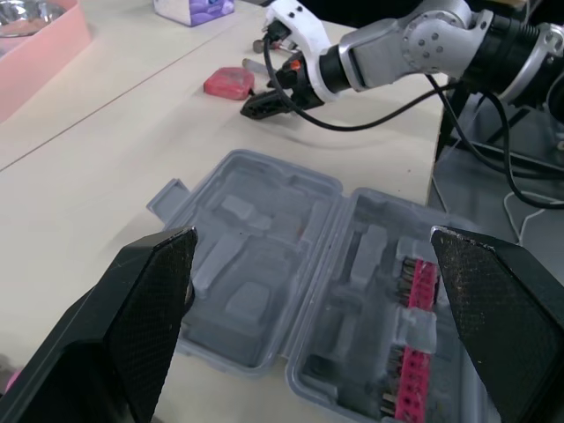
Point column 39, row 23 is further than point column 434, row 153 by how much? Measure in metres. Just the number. 0.071
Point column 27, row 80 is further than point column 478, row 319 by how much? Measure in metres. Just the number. 0.322
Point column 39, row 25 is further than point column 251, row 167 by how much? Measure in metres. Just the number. 0.137
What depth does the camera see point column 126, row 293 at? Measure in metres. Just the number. 0.063
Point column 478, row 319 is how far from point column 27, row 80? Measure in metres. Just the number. 0.500
